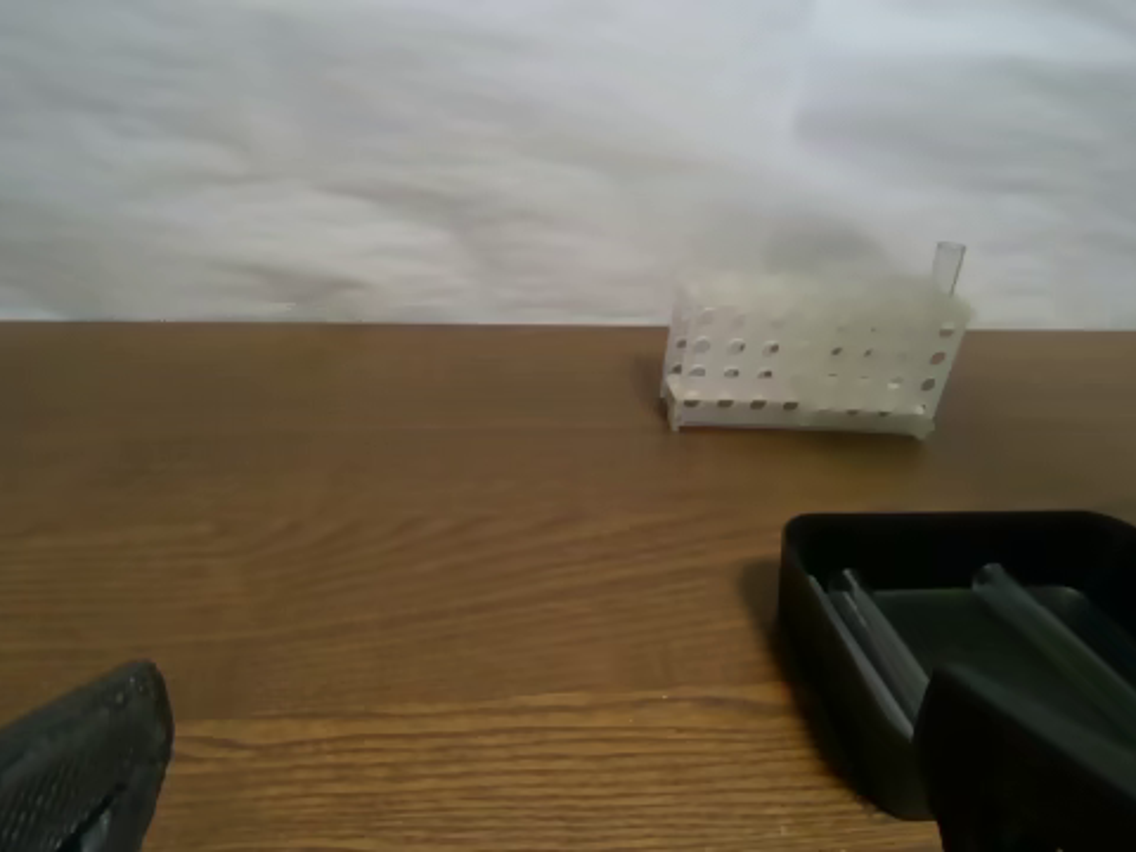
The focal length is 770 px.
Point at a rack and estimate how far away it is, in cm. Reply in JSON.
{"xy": [812, 363], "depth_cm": 48.8}
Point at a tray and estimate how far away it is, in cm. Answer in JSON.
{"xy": [980, 526], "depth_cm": 36.8}
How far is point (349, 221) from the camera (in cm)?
58.4
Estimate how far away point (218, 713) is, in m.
0.30
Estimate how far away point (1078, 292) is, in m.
0.69
